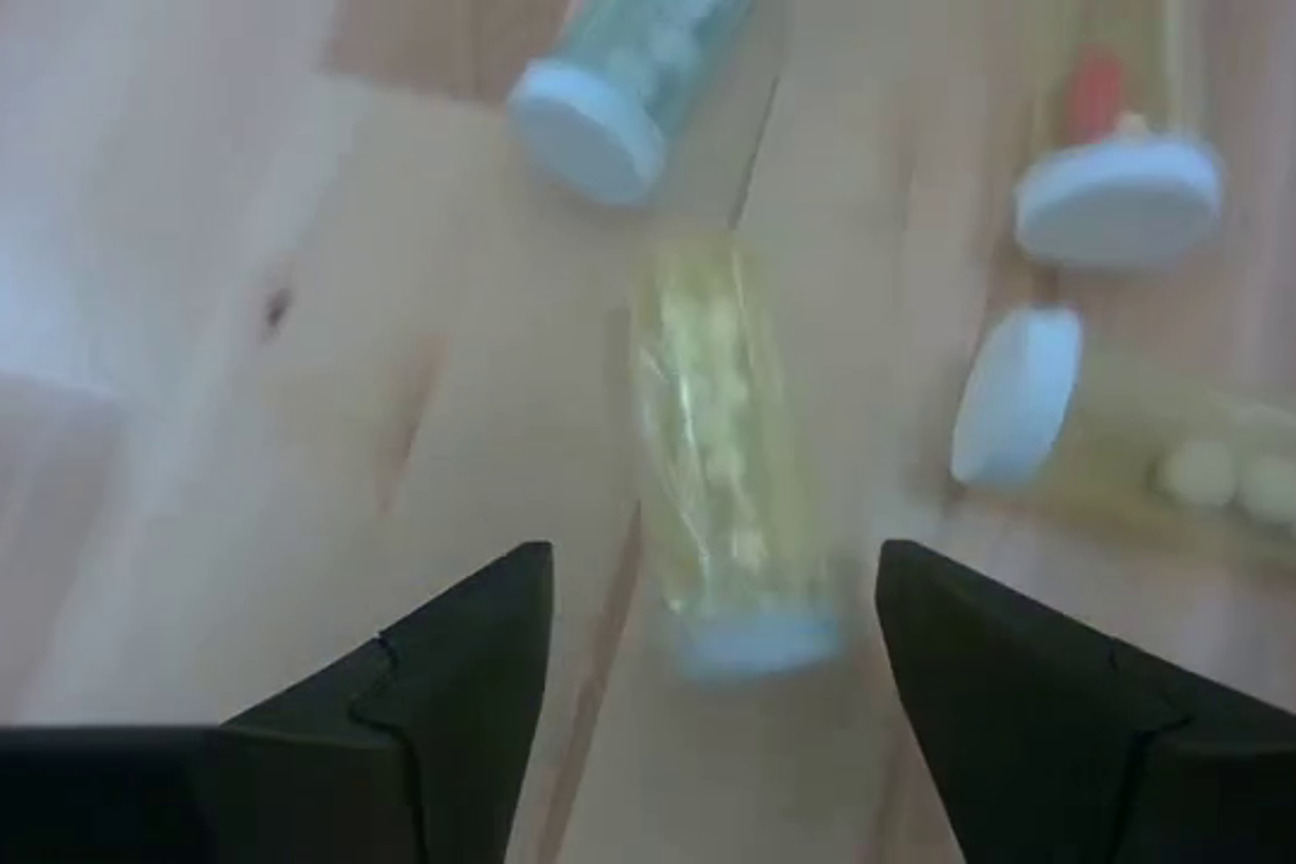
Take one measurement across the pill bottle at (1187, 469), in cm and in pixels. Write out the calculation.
Actual span: about 2.6 cm
Endpoints: (1165, 540), (1213, 386)
Apparent span = sqrt((1213 - 1165)^2 + (540 - 386)^2) = 161 px
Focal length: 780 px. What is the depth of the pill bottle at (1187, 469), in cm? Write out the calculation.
Distance = focal length * actual span / apparent span = 780 * 2.6 / 161 = 12.6 cm
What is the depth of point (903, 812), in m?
0.114
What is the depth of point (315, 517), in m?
0.133
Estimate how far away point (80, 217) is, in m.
0.151
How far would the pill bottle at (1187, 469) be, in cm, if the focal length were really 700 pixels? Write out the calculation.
Distance = focal length * actual span / apparent span = 700 * 2.6 / 161 = 11.3 cm
